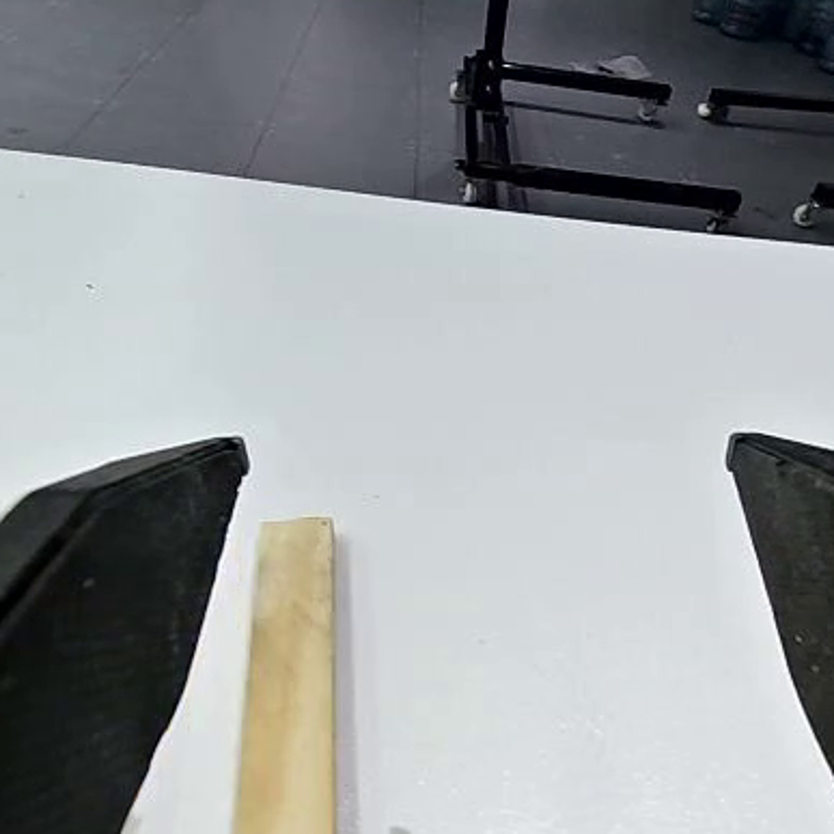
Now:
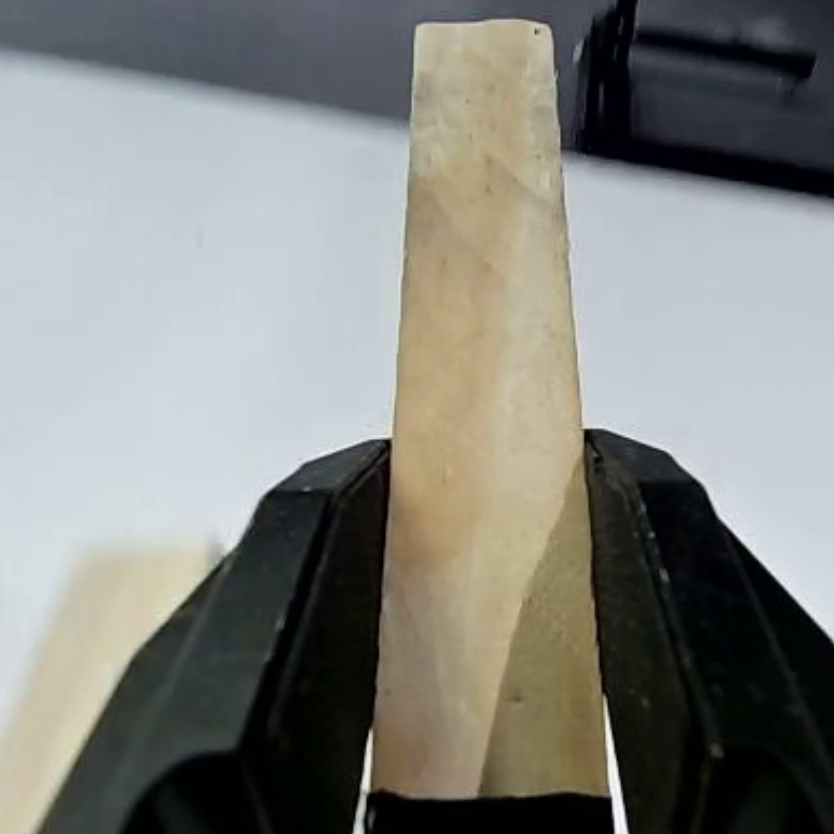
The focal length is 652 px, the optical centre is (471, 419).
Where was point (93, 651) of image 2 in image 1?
hidden
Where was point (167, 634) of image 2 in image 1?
on the gripper
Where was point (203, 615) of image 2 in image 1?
on the gripper
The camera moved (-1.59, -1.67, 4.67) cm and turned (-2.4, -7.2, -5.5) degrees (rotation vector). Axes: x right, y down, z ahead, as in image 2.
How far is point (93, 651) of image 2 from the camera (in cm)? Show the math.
In image 1: hidden, so can't triangulate
Depth ≈ 15.9 cm
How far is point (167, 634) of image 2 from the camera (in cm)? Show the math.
In image 1: it moves with the camera, so can't triangulate
Depth ≈ 6.4 cm
